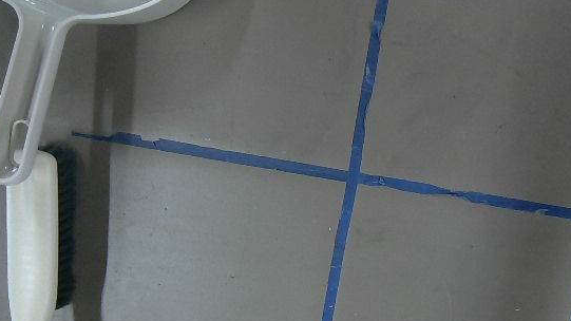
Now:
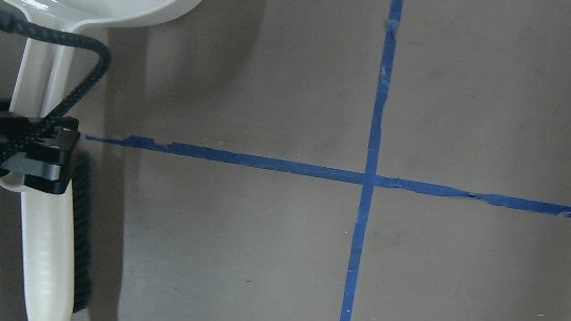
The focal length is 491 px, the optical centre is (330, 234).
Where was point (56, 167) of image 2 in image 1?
moved
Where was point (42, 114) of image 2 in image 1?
moved
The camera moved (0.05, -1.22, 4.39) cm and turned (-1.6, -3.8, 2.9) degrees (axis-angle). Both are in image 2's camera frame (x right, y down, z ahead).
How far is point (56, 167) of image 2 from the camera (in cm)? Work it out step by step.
Same point in image 1: it moved, so can't triangulate
Estimated depth ~ 32.9 cm
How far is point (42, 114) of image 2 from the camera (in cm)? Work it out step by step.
Same point in image 1: it moved, so can't triangulate
Estimated depth ~ 34.0 cm
